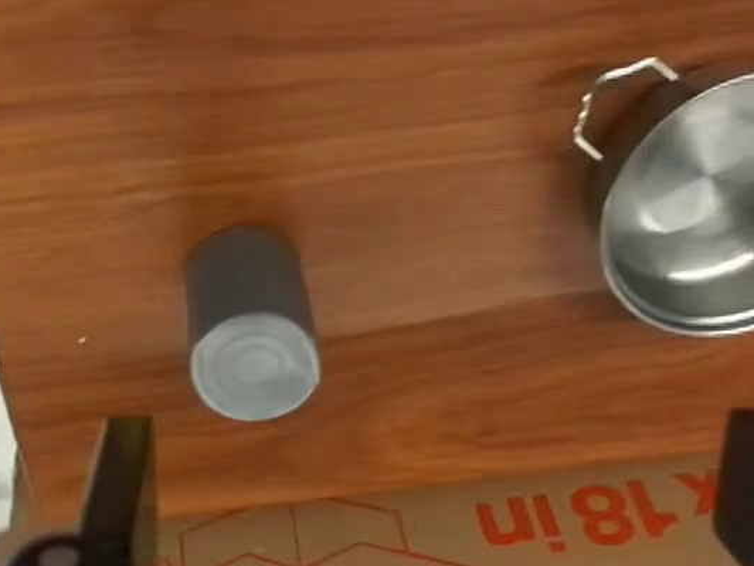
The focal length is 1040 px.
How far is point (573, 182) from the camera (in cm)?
39.4
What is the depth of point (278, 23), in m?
0.354
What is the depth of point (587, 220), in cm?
39.5
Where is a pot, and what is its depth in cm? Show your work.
Location: (739, 202)
Endpoints: (722, 337), (739, 72)
Apparent span = sqrt((739 - 722)**2 + (337 - 72)**2) = 266 px
Actual span ~ 10.1 cm
Distance from the camera = focal length * actual span / apparent span = 1040 * 10.1 / 266 = 39.5 cm
